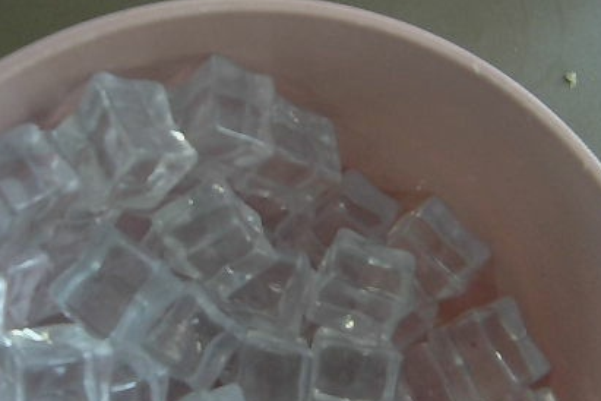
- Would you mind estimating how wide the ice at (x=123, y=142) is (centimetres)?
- Looks like 2.5 centimeters.
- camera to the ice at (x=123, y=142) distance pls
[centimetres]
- Its depth is about 15.2 centimeters.
